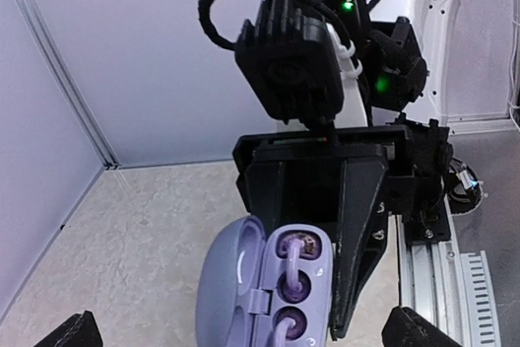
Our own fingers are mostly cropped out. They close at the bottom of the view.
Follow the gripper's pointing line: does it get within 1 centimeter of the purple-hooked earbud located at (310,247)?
No
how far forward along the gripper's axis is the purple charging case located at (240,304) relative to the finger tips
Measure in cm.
2.0 centimeters
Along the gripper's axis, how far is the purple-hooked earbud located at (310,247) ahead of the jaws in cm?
3.7 centimeters
